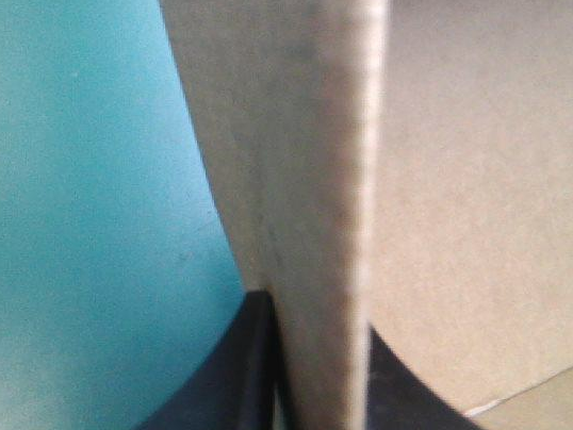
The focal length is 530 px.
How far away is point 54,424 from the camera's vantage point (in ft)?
0.986

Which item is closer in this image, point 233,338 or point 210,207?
point 233,338

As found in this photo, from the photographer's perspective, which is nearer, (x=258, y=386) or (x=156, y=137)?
(x=258, y=386)

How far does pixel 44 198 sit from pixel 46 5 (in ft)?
0.426

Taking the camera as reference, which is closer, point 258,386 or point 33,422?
point 258,386

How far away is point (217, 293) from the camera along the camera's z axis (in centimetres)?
32.4

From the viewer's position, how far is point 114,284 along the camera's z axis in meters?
0.317

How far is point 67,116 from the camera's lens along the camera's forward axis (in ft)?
1.091

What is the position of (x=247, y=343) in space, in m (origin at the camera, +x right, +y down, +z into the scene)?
(-0.007, 0.022, 0.092)

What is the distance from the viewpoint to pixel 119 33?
34.8 cm

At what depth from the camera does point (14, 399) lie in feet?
0.989

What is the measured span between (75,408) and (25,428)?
0.087 ft

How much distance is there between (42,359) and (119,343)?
42 mm

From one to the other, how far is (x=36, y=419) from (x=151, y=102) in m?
0.196

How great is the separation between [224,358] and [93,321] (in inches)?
9.78

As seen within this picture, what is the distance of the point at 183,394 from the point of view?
0.078 m

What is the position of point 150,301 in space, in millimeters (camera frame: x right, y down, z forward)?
(-80, 51, 318)

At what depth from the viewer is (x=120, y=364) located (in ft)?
1.016

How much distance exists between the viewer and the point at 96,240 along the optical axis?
12.60 inches

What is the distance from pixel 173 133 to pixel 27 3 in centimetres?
12.8

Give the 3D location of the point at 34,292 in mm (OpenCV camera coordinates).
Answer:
(-144, 44, 310)
